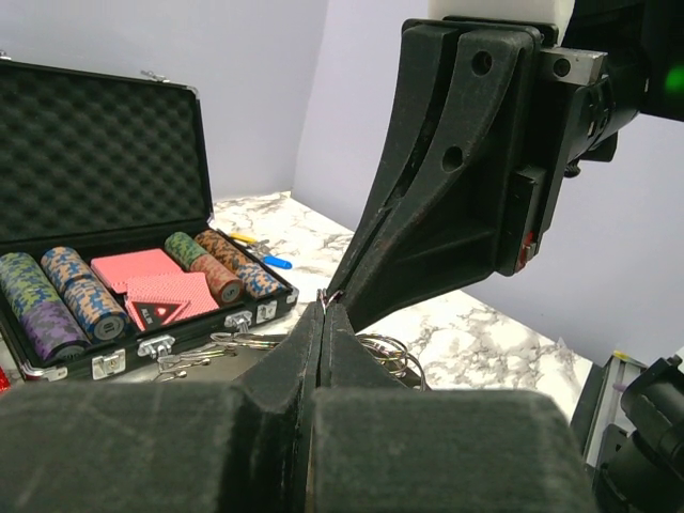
**What is the distance between the camera and the spot at pixel (277, 191) (cm)? Tell me briefly.**
Roughly 98.7 centimeters.

**Between the spot at pixel (268, 490) and the spot at pixel (184, 80), what's closest to the camera? Answer in a sentence.**
The spot at pixel (268, 490) is in front.

**Depth comparison between the spot at pixel (320, 150) and the spot at pixel (109, 149): which is farther? Tell me briefly.**
The spot at pixel (320, 150), by depth.

**what is distance of the spot at pixel (90, 35) to the camera
(in cm) Tell me briefly.**
About 55.6 centimeters from the camera.

**What's the z-distance of the spot at pixel (24, 176) from the camera (cm)? Answer in a sentence.**
I'd estimate 48.6 centimeters.

